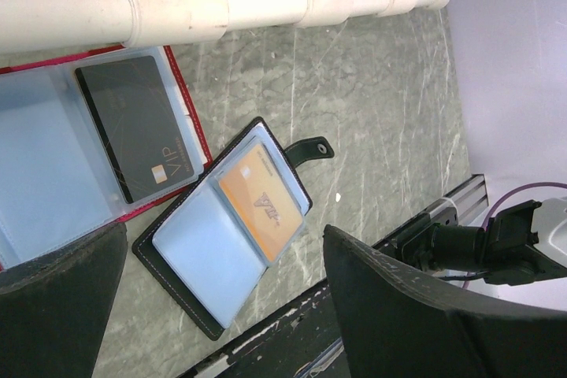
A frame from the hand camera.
With respect to the fingertips, the dark card near 133,126 shows up on the left side of the frame.
For the orange card near 261,201 to get to the dark card near 133,126, it must be dragged across the image to the left.
the open red-edged holder near 23,165 is the destination; in depth from the camera, the orange card near 261,201 goes closer
